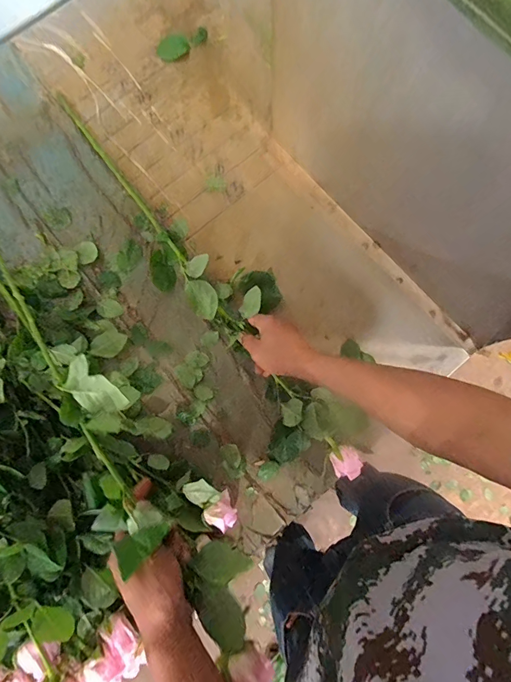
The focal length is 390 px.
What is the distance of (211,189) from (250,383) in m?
0.343

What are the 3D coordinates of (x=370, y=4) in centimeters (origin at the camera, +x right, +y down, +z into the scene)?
(10.5, -30.6, 35.7)

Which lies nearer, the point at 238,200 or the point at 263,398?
the point at 263,398

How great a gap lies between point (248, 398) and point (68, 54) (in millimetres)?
706

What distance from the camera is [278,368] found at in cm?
53.0

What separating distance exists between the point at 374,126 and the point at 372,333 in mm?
298

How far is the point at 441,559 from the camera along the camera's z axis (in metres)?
0.373

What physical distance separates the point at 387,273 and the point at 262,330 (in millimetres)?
250

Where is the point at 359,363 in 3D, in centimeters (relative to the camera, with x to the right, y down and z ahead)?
(12.7, 2.7, 47.8)

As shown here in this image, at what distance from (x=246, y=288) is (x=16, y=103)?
21.30 inches

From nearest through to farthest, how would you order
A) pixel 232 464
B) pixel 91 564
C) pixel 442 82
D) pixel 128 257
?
pixel 442 82 → pixel 91 564 → pixel 232 464 → pixel 128 257

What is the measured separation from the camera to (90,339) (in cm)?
61.6

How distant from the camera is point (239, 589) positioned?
1178 millimetres

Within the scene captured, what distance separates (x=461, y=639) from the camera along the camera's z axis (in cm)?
27.3

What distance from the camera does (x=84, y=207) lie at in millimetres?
673

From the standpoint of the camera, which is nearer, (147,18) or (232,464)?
(232,464)

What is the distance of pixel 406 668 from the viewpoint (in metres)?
0.287

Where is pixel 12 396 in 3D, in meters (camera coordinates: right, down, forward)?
(-0.333, 0.077, 0.539)

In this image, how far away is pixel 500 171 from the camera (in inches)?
15.22

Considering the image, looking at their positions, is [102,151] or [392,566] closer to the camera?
[392,566]

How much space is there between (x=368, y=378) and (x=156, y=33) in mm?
750

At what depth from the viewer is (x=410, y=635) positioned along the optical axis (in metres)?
0.312

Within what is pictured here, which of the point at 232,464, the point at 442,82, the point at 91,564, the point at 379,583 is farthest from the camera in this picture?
the point at 232,464
